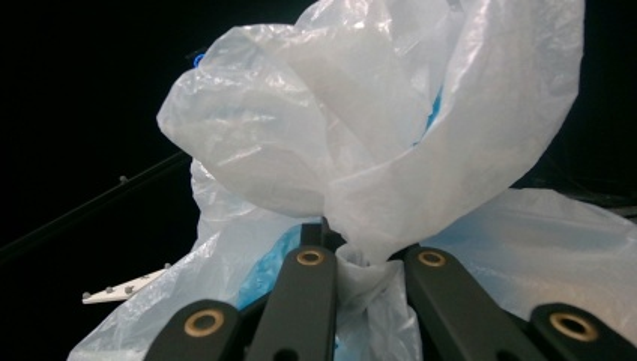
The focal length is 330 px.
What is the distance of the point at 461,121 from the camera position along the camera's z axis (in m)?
0.081

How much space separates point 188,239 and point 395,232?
103.4 cm

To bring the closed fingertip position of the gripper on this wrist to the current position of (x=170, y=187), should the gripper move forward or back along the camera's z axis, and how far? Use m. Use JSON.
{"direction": "forward", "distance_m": 0.822}

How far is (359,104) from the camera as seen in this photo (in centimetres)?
9.7

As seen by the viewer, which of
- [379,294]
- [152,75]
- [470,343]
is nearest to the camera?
[470,343]

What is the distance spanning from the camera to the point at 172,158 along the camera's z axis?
91.6cm

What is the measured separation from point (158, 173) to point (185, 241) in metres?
0.234

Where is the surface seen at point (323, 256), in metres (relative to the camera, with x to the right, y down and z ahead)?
(0.001, 0.019, 0.080)

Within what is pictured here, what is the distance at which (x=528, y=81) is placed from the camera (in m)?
0.082

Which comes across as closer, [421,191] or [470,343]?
[470,343]

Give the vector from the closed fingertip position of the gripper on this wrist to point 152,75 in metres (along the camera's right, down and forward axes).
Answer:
(-0.439, -0.278, 0.732)

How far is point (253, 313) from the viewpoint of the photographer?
70 mm

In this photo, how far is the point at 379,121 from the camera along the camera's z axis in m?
0.095

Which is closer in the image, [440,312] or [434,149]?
[440,312]

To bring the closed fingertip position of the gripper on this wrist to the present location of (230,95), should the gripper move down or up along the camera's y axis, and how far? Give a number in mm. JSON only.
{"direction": "up", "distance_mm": 36}

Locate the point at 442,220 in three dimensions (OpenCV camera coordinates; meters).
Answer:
(0.034, 0.011, 0.088)

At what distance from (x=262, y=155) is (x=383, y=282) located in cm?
5.3

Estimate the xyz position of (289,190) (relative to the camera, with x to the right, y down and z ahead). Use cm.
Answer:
(-0.9, 0.3, 10.7)

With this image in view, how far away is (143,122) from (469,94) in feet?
3.098

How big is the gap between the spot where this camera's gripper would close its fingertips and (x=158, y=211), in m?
0.954

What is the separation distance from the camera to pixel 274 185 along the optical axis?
108mm

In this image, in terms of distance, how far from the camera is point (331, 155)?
3.95 inches

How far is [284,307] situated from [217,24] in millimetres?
961

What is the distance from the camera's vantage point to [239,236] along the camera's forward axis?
14.8cm

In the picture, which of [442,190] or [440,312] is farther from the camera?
[442,190]

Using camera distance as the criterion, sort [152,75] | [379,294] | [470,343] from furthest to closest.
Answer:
[152,75]
[379,294]
[470,343]
